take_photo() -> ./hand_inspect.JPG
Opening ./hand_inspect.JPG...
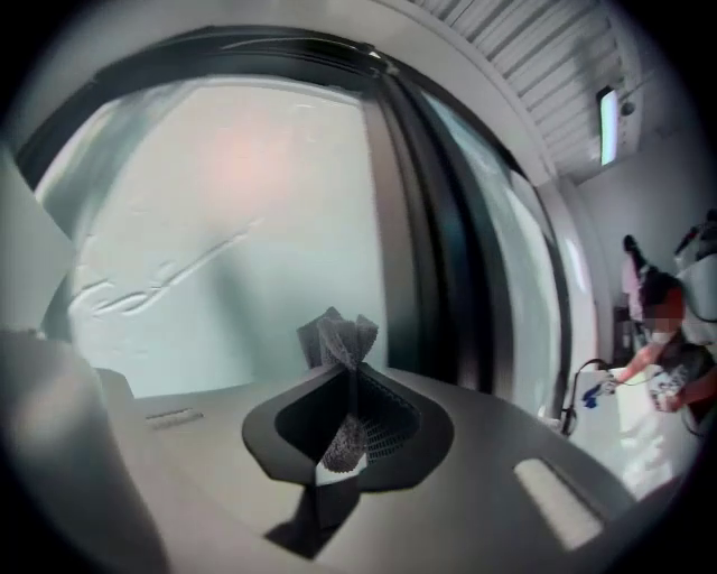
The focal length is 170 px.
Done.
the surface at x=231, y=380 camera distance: 4 in.
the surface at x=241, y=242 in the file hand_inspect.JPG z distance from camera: 6 in.
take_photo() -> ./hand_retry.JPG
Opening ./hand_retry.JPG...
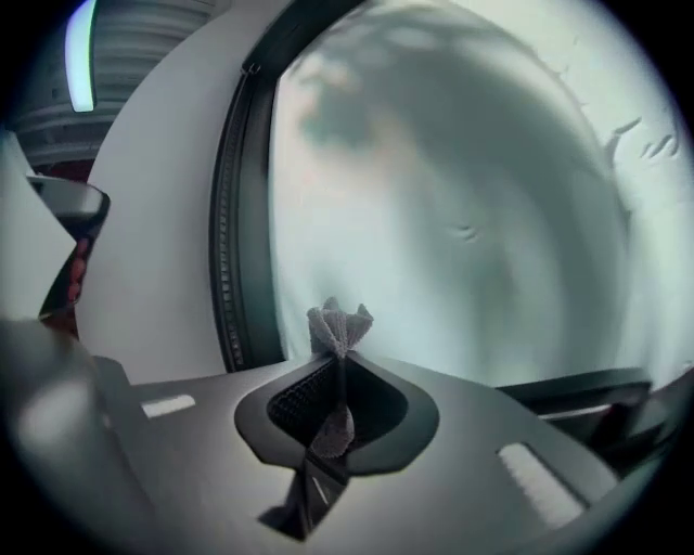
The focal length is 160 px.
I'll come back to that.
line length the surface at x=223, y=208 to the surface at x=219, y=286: 5 in.
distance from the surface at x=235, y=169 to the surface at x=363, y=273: 12 in.
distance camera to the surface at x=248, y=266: 11 in.
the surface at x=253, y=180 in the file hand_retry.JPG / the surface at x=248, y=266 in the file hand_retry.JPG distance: 7 in.
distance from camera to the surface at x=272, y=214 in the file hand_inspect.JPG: 6 in.
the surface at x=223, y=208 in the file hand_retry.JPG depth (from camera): 9 in.
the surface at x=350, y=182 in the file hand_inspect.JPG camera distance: 8 in.
